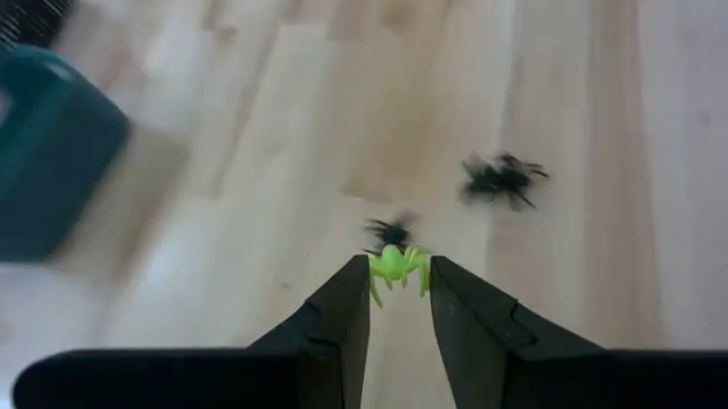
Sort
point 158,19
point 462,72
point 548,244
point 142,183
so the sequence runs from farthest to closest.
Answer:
point 158,19 > point 142,183 > point 462,72 > point 548,244

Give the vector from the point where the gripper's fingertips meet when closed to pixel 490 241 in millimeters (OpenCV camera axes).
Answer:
(55, -1, 84)

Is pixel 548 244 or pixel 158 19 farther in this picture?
pixel 158 19

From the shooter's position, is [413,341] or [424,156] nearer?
[413,341]

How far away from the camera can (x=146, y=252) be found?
0.250m

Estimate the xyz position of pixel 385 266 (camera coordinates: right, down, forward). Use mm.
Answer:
(5, 18, 112)

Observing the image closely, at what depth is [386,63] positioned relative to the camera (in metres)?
0.255

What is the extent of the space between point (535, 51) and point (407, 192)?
12.0 cm

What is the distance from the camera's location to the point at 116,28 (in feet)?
1.176

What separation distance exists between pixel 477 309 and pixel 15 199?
0.298 m

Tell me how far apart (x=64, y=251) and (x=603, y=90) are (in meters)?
0.378

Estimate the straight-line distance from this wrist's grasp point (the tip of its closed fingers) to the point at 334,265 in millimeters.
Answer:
107

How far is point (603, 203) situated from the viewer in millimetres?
186

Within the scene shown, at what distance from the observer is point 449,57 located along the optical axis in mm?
243

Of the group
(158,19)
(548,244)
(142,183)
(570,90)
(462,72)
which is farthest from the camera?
(158,19)

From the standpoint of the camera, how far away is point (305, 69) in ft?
0.894

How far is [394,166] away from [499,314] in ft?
0.529

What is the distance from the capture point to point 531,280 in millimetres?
182

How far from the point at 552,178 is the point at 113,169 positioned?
0.314 meters

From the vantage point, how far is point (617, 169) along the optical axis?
0.190 m

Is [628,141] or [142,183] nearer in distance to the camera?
[628,141]

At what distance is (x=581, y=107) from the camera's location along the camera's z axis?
0.679ft

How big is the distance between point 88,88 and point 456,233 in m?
0.273

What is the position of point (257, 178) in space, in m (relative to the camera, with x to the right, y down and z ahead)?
(-0.074, -0.019, 0.248)

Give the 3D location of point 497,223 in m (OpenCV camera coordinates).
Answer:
(0.070, 0.008, 0.196)

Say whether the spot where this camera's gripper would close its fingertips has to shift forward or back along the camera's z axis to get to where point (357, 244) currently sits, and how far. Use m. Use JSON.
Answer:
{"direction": "forward", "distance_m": 0.103}

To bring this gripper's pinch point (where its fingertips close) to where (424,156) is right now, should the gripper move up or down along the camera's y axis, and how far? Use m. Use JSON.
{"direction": "up", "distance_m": 0.050}
